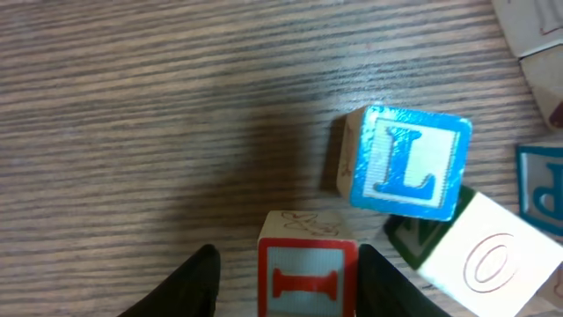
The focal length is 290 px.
**need to line the fingers up with the blue block at pixel (405,144), which way, left or right?**
right

**What lateral offset do the fingertips have to make up to be aligned with the pale wooden cube at pixel (481,254)? Give it in cm. Use signs: + is right.**
5.7

**How far from the camera would you say the pale wooden cube at pixel (481,254) is? Give it in cm.**
8.0

